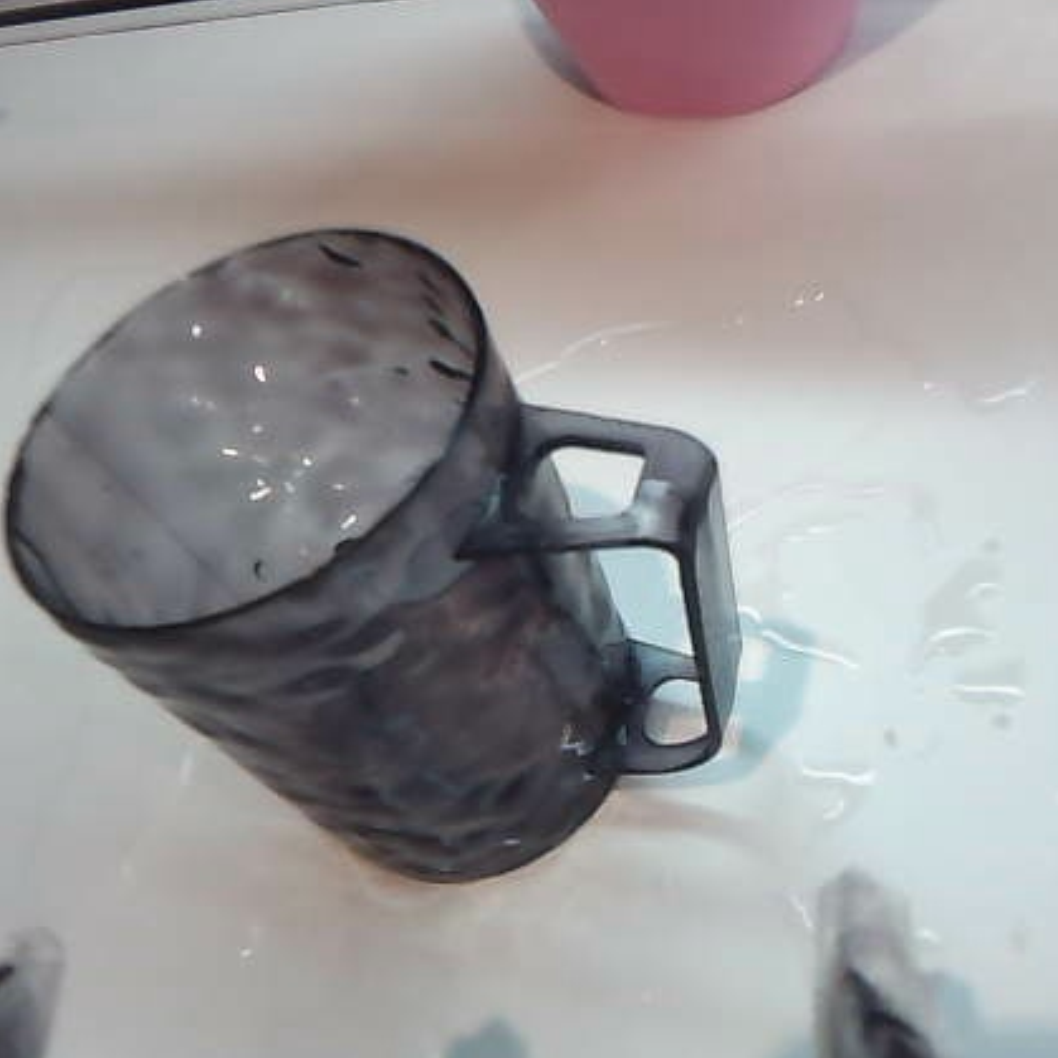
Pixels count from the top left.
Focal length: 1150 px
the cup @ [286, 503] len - 12 centimetres
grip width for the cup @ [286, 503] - 7 centimetres
